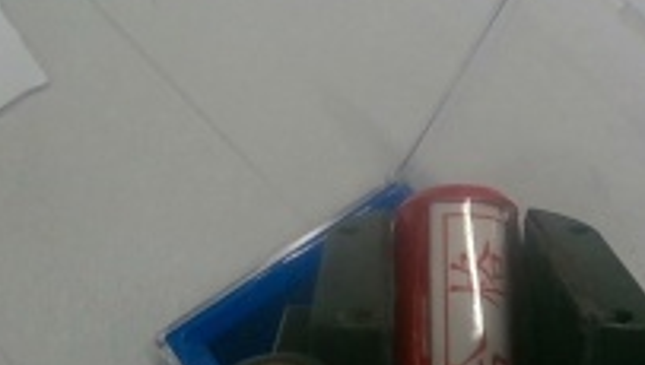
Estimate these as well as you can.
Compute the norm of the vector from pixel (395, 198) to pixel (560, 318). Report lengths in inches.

approx. 5 inches

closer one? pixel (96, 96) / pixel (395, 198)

pixel (395, 198)

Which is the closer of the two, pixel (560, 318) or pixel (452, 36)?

pixel (560, 318)

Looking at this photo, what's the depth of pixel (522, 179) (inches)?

approx. 9 inches

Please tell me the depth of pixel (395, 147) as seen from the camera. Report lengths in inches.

approx. 9 inches

